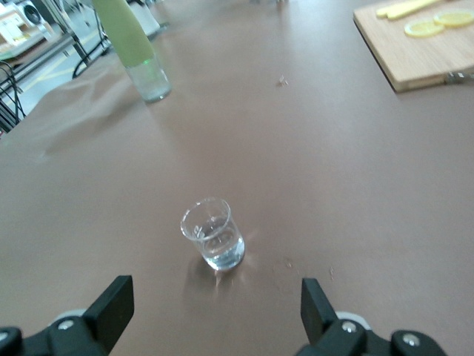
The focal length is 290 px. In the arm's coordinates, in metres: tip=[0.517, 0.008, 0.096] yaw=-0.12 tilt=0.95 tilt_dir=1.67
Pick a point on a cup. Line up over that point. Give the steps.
Cup: pixel (218, 245)
Spot straight below the gripper: (263, 339)
Gap right in the image ~ -0.028 m
Gap up in the image ~ 0.071 m
Image right, in the arm's axes = (cos(yaw), sin(yaw)) = (cos(-0.12), sin(-0.12)) = (0.993, -0.120)
Image up, in the arm's axes = (-sin(yaw), cos(yaw)) = (0.120, 0.993)
Move = gap right * image right + gap up * image up = -0.028 * (0.993, -0.120) + 0.071 * (0.120, 0.993) = (-0.019, 0.074) m
Target = tip + move = (0.517, 0.008) + (-0.019, 0.074) = (0.498, 0.082) m
Distance to move = sqrt((-0.019)**2 + 0.074**2) = 0.076 m
Already lined up (within 0.02 m)? 0.076 >= 0.02, so no
